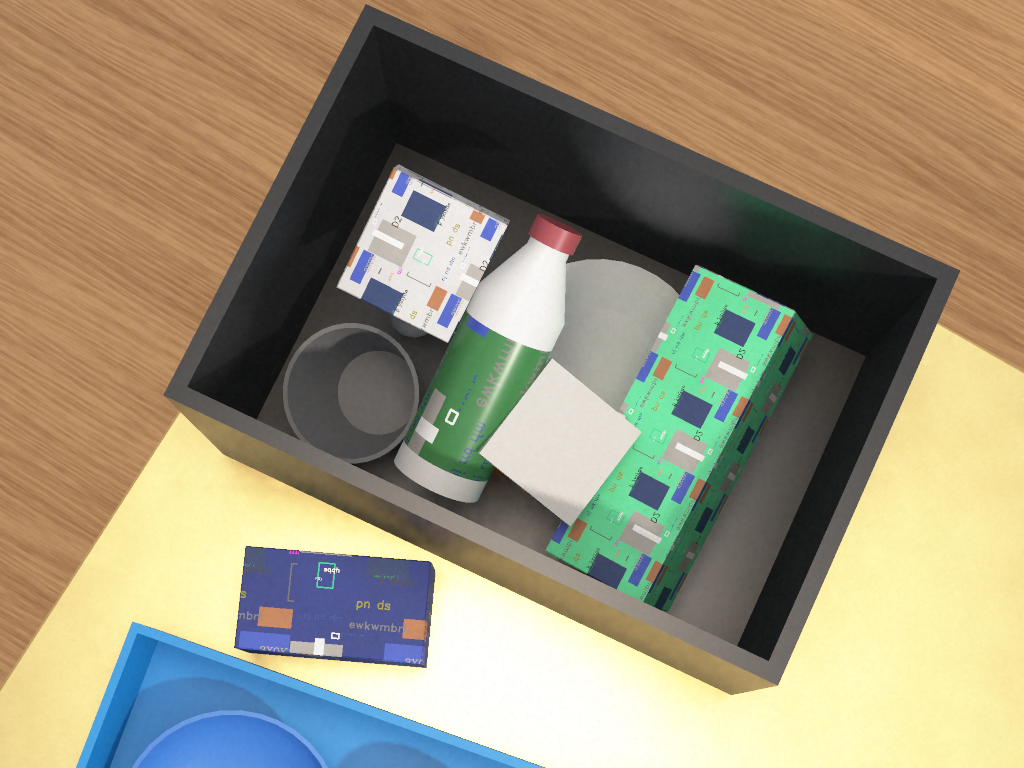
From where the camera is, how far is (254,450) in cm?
110.9

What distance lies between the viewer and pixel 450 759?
3.975 feet

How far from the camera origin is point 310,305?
1.259 m

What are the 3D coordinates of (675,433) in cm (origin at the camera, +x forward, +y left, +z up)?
(113.1, -10.1, -3.1)

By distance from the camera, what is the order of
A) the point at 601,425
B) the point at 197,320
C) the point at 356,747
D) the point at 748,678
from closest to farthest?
the point at 748,678, the point at 601,425, the point at 356,747, the point at 197,320

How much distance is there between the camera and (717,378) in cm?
112.9

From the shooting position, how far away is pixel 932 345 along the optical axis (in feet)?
4.160

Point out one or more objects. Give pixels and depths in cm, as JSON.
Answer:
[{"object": "cup", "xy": [352, 392], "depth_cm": 125.0}, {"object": "box", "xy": [422, 253], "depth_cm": 109.9}]

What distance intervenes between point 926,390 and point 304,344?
1.404 feet

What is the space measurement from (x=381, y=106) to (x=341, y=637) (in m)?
0.344

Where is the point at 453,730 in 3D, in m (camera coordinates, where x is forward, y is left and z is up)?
(1.218, 0.039, -0.230)

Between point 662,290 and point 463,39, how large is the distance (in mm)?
906

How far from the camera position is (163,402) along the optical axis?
1.993 m

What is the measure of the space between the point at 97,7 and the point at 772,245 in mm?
1191

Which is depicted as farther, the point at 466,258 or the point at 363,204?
the point at 363,204

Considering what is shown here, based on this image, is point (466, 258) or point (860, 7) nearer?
point (466, 258)

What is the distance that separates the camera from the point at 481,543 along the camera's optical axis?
102.2 centimetres

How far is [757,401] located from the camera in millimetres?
1141
